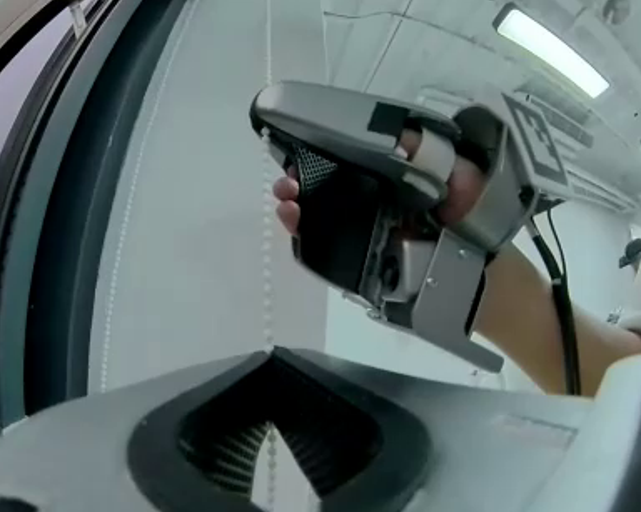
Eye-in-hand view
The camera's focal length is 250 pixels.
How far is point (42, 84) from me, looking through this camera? 5.3 inches.
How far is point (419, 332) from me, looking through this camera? 4.3 inches.
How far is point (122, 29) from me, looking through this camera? 6.5 inches.
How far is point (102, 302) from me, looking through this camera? 7.2 inches.
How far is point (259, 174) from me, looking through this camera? 9.4 inches.
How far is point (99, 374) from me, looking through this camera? 6.8 inches.
